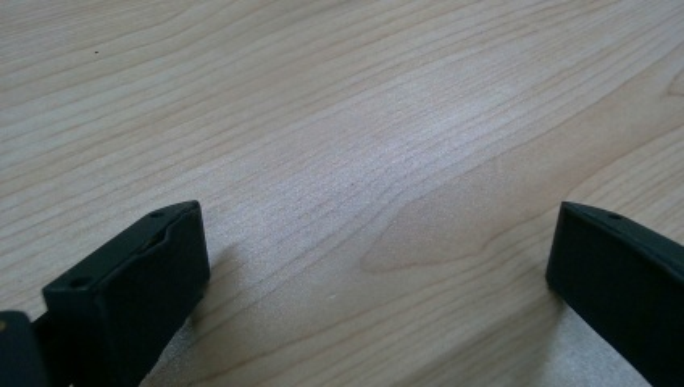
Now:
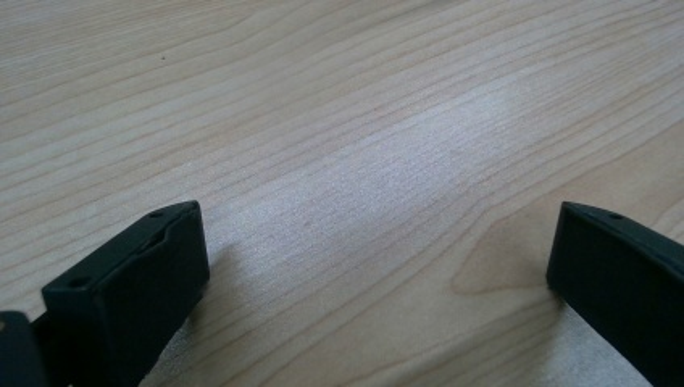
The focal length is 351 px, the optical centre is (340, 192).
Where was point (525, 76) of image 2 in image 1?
[451, 62]
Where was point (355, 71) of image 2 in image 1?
[285, 61]
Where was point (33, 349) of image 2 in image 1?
on the gripper
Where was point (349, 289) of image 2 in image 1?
[262, 269]
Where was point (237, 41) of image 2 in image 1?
[172, 34]
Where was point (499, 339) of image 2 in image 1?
[405, 313]
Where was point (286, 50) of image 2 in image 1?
[218, 42]
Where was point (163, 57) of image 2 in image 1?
[97, 51]
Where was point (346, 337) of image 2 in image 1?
[255, 316]
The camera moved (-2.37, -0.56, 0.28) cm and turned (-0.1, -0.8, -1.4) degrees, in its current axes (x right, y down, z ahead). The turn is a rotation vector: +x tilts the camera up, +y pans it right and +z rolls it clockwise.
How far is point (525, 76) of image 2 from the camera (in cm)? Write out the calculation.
Same point in image 1: (451, 62)
Lens distortion: small
With the camera's turn undone = (451, 62) rotated by (0.1, 0.8, 1.4) degrees = (460, 64)
Parallax in x = 460 - 525 = -65 px
Pixels from centre = 460 - 340 = 120 px
Depth = (focal length * move right - pixels from centre * move ahead) / parallax = (351 * (-2.37) - 120 * 0.28) / (-65) = (-831.87 - 33.6) / (-65) = -865.47 / (-65) = 13.3 cm
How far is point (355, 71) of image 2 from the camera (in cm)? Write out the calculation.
Same point in image 1: (285, 61)
Lens distortion: small
With the camera's turn undone = (285, 61) rotated by (0.1, 0.8, 1.4) degrees = (293, 59)
Parallax in x = 293 - 355 = -62 px
Pixels from centre = 293 - 340 = -47 px
Depth = (focal length * move right - pixels from centre * move ahead) / parallax = (351 * (-2.37) - (-47) * 0.28) / (-62) = (-831.87 - (-13.16)) / (-62) = -818.71 / (-62) = 13.2 cm
